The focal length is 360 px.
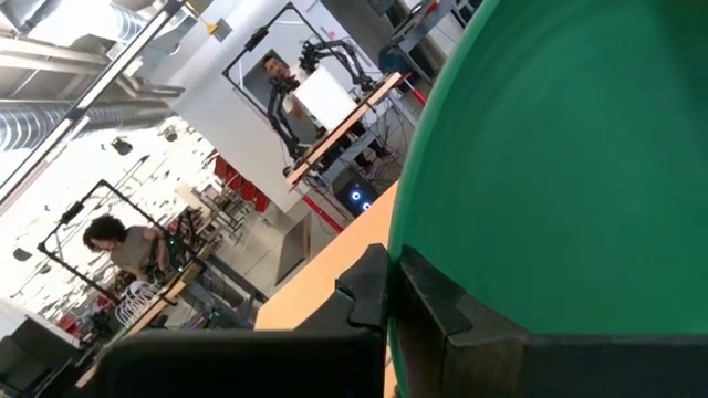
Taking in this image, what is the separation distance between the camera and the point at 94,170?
3.840m

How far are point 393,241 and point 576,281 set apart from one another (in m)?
0.085

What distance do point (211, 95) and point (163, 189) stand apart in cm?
130.0

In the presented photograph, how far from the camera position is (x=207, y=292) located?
9.575ft

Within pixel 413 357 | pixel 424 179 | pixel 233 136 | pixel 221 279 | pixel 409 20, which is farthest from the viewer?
pixel 233 136

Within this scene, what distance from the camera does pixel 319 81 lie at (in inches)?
100.20

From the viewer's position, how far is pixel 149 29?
275.9 cm

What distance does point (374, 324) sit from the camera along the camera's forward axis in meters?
0.061

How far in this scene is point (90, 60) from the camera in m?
3.000

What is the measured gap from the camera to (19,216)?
135.26 inches

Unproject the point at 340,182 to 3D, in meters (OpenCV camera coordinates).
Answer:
(-0.127, -0.142, 2.679)

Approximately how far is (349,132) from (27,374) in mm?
3462

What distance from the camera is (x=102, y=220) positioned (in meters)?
2.959

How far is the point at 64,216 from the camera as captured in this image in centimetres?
341.7

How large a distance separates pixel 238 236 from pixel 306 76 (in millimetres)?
2620

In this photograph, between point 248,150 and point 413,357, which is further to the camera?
point 248,150

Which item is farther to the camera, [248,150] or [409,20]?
[248,150]

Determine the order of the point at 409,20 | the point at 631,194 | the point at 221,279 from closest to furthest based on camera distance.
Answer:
the point at 631,194, the point at 409,20, the point at 221,279

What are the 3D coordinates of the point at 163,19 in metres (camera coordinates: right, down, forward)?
(-1.511, -1.424, 2.761)

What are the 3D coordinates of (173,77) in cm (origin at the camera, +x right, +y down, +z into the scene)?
(-224.9, -151.8, 434.5)

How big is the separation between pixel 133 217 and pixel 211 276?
3.684 feet

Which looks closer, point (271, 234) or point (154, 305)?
point (154, 305)

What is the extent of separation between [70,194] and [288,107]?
8.393 ft
